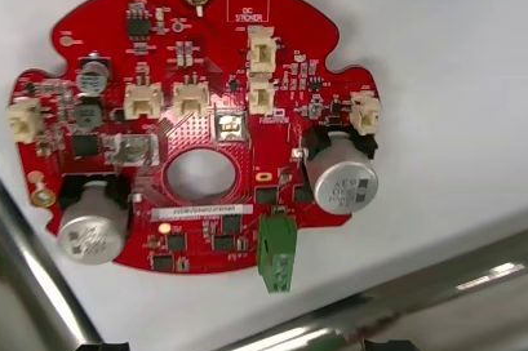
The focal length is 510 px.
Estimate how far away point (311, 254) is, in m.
0.160
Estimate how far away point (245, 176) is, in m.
0.139
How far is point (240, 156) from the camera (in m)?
0.135
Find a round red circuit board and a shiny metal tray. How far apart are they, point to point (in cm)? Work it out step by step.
Round red circuit board: at (198, 127), depth: about 12.8 cm
Shiny metal tray: at (340, 340), depth: about 16.0 cm
Difference in the image plane: about 8.0 cm
Depth difference = 16.0 - 12.8 = 3.2 cm
Straight-line distance = sqrt(difference in the image plane^2 + depth difference^2) = sqrt(8.0^2 + 3.2^2) = 8.6 cm
